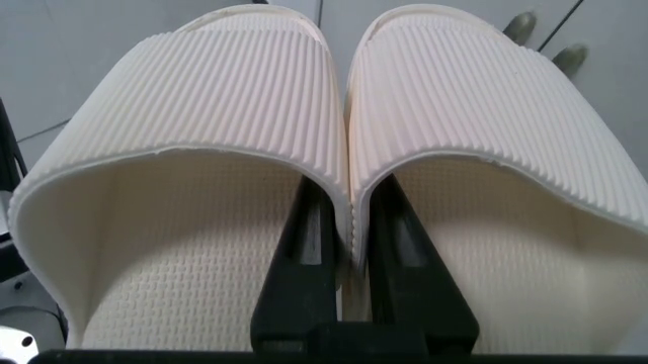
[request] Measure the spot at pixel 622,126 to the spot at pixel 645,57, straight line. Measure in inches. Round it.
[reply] 2 in
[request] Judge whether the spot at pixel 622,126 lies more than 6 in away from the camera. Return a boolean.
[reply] True
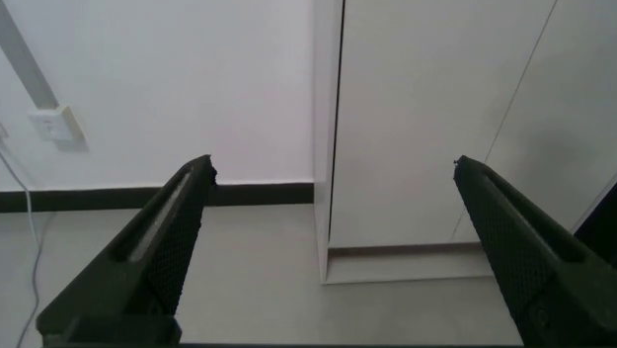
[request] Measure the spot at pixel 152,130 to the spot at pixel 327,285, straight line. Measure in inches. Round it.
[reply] 22 in
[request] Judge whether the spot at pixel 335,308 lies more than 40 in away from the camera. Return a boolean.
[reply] False
